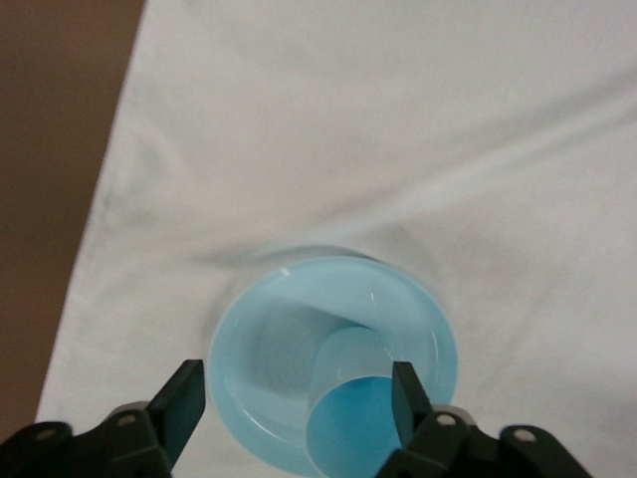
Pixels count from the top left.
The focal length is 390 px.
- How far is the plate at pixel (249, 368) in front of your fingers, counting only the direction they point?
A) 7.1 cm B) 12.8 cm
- B) 12.8 cm
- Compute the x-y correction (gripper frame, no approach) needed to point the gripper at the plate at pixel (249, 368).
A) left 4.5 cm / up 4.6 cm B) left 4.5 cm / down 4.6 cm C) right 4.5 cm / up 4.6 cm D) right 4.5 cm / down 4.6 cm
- B) left 4.5 cm / down 4.6 cm
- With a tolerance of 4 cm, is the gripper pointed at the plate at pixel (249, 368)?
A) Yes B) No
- B) No
